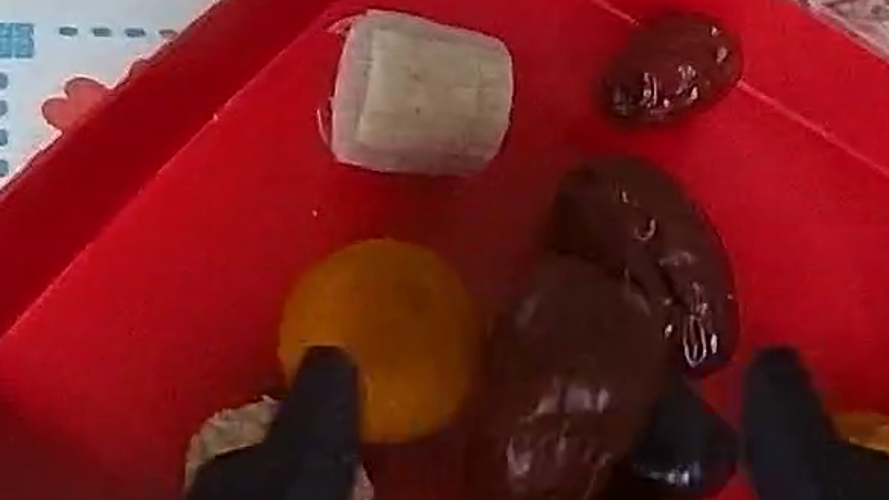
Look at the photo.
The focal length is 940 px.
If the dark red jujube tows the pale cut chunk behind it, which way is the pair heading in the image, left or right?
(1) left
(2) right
2
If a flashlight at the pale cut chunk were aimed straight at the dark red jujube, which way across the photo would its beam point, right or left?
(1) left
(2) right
2
